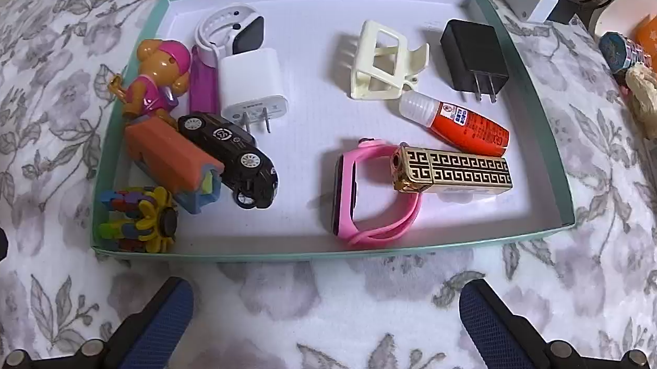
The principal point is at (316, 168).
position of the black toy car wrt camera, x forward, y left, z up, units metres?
(0.160, 0.037, 0.005)
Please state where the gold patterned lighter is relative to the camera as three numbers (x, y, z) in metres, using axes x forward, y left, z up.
(0.161, -0.051, 0.008)
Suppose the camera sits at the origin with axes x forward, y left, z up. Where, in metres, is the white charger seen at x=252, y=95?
(0.182, 0.042, 0.054)
